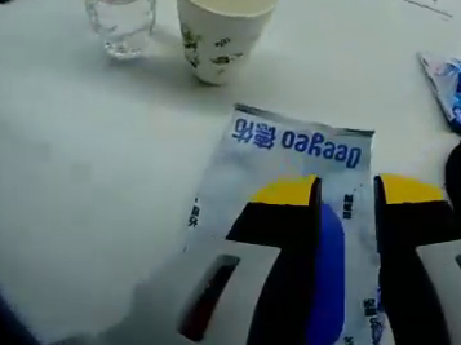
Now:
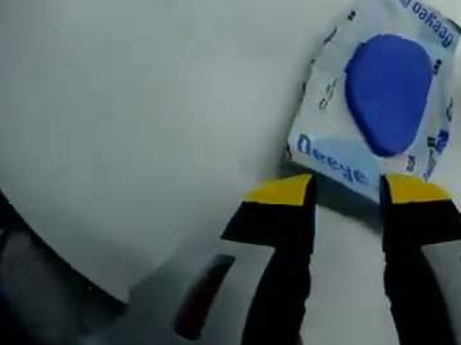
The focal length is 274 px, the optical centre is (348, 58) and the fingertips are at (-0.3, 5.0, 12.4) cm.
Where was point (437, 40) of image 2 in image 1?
[336, 166]
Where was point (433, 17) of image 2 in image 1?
[318, 140]
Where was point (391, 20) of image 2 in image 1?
[255, 180]
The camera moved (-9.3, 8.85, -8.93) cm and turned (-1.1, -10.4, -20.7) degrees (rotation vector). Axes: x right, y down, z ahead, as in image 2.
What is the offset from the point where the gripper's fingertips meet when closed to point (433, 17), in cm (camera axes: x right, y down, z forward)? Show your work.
Same point in image 1: (318, 140)
Lens distortion: small
With the camera's turn undone = (318, 140) rotated by (1.1, 10.4, 20.7) degrees = (341, 127)
Shift in y = 127 − 17 = 110 px
Pixels from centre = 127 − 58 = 69 px
Depth = (focal length × move down − pixels from centre × move ahead) / shift = (274 × 8.85 − 69 × (-8.93)) / 110 = (2424.9 − (-616.17)) / 110 = 3041.07 / 110 = 27.6 cm
Right of the camera ≈ 8.9 cm
Down from the camera ≈ -4.3 cm
From the fingertips = (right, down, depth) − fingertips = (8.9, -4.3, 27.6) − (-0.3, 5.0, 12.4) = (9.2, -9.3, 15.2) cm
Between the fingers? no
